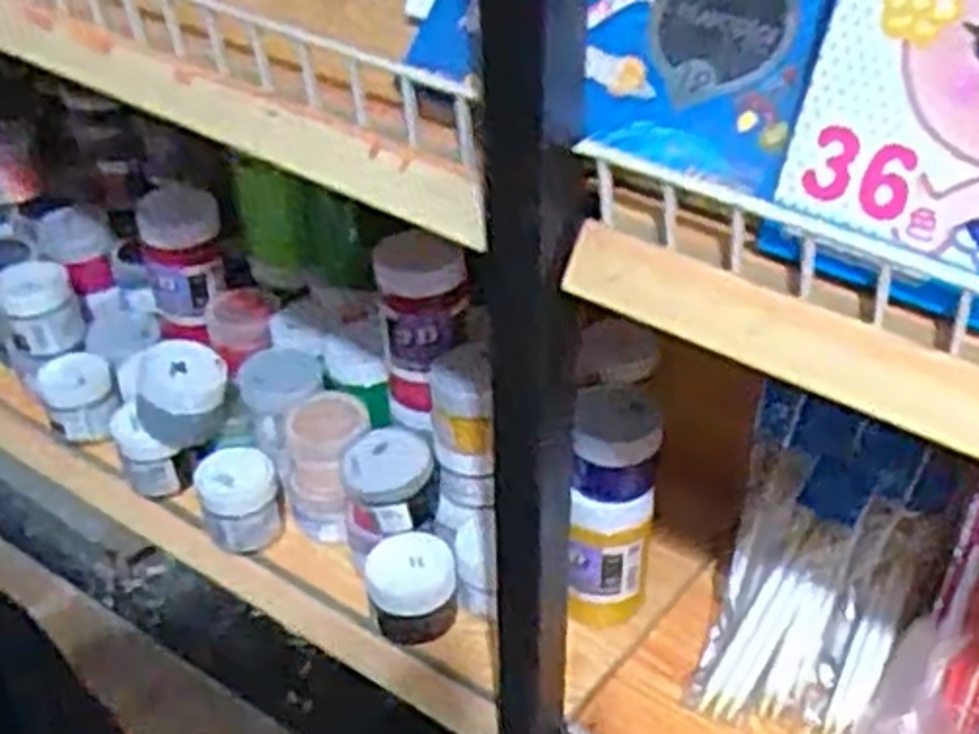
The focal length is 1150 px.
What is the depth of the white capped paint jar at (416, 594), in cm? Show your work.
Opposite edges: (409, 530), (409, 646)
Actual size ≈ 8.1 cm
Size in the image = 646 − 530 = 116 px
Distance = focal length × actual size / size in the image = 1150 × 8.1 / 116 = 80.3 cm
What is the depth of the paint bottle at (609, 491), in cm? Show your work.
Opposite edges: (614, 385), (607, 626)
Actual size ≈ 16.5 cm
Size in the image = √((614 − 607)² + (626 − 385)²) = 241 px
Distance = focal length × actual size / size in the image = 1150 × 16.5 / 241 = 78.7 cm
